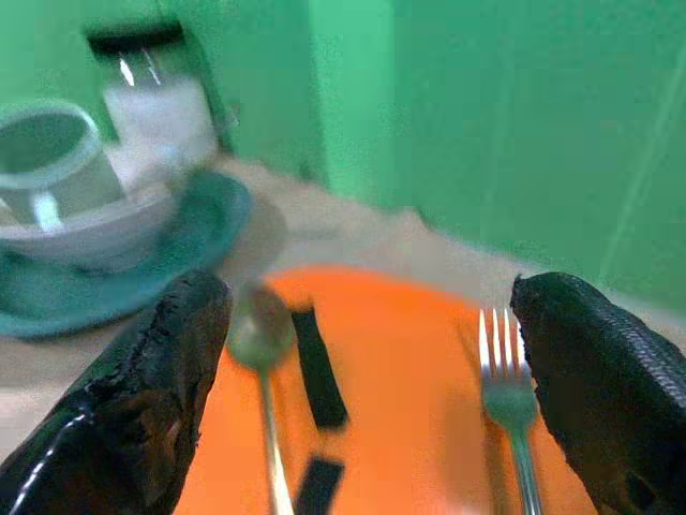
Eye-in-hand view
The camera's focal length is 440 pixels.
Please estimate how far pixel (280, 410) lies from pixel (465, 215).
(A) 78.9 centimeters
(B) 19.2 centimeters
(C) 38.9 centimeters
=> (B) 19.2 centimeters
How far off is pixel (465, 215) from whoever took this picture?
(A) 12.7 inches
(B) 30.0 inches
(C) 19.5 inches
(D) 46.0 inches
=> (A) 12.7 inches
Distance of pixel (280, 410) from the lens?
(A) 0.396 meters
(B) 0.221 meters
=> (B) 0.221 meters
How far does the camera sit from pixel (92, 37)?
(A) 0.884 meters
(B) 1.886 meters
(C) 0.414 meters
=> (C) 0.414 meters
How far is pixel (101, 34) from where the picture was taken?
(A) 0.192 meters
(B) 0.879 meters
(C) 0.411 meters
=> (C) 0.411 meters
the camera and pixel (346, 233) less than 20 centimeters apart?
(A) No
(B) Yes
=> (A) No
